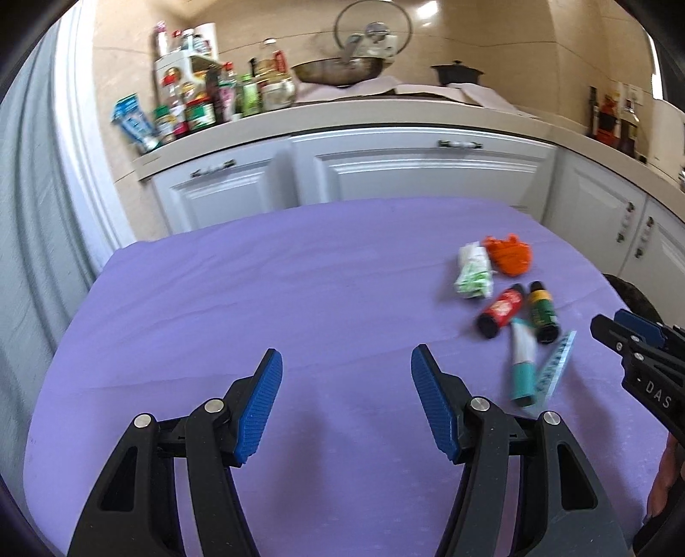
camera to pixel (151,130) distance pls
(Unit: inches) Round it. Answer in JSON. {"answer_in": 18}
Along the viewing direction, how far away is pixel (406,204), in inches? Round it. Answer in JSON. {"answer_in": 15}
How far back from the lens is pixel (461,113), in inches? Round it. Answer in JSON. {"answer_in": 20}
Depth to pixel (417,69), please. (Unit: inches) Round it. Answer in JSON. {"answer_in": 33}
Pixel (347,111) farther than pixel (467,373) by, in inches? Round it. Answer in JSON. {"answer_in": 13}
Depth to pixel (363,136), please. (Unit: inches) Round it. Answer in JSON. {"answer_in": 20}
